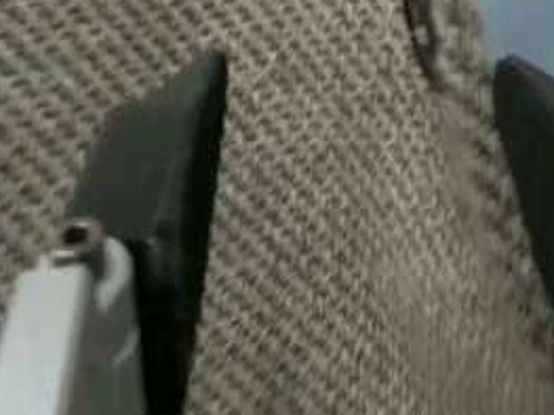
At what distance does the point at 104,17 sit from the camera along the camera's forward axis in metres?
0.17

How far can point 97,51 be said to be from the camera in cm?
17.4

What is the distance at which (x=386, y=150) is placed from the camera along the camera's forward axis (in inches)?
7.61

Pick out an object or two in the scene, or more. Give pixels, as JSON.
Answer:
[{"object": "knit garment", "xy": [57, 87]}]

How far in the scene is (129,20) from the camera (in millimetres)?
175

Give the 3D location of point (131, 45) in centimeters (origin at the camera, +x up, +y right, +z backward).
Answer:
(3.2, -3.7, -17.5)

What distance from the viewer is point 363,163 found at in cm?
19.3

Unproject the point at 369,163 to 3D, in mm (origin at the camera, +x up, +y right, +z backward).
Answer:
(10, 26, -193)

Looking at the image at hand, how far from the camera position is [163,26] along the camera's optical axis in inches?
6.98

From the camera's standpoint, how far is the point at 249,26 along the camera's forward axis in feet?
0.60

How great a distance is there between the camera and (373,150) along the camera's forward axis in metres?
0.19
